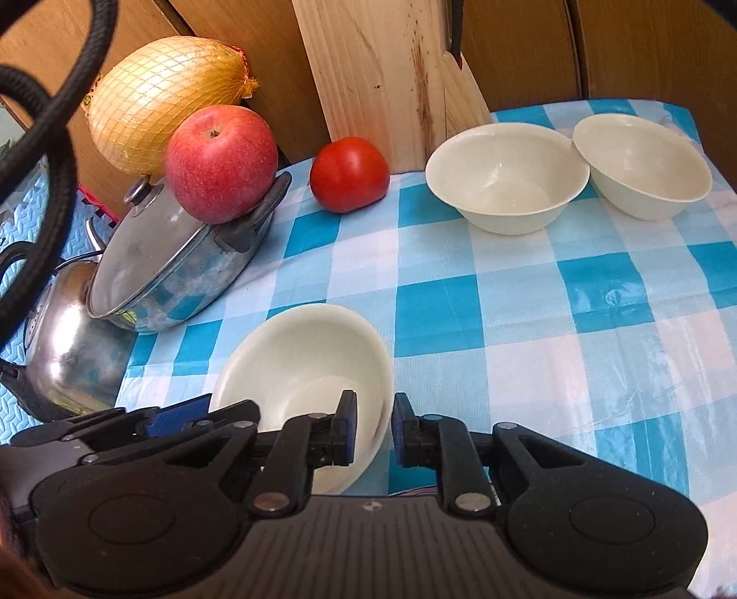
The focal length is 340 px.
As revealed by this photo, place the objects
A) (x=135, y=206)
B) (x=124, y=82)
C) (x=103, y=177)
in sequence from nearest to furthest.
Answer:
(x=124, y=82) → (x=135, y=206) → (x=103, y=177)

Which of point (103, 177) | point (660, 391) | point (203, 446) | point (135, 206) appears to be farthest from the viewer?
point (103, 177)

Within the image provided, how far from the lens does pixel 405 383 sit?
0.205m

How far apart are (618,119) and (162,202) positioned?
0.422m

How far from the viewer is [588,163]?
181 millimetres

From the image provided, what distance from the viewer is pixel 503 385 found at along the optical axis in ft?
0.593

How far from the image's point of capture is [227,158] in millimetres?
189

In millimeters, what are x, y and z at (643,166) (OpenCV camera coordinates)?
(226, -128, 196)

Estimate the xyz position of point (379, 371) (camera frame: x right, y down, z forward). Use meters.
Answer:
(0.004, 0.023, 0.158)

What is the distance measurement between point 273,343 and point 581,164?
0.760 feet

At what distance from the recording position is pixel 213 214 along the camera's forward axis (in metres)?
0.214

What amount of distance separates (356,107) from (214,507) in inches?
12.10

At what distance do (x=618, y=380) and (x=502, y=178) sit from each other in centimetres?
17.5

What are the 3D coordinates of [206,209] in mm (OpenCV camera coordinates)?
(-113, -76, 207)

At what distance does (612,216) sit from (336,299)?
0.226 metres

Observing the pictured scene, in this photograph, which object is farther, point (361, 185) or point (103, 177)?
point (103, 177)

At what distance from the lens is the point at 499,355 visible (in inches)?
7.50

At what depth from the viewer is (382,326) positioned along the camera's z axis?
0.233 metres

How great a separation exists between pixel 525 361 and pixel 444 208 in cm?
14.7

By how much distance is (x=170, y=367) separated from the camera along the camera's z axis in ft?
0.992

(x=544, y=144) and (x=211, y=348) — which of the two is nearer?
(x=544, y=144)

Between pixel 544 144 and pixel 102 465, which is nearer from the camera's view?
pixel 102 465

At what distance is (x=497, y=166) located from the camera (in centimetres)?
24.1
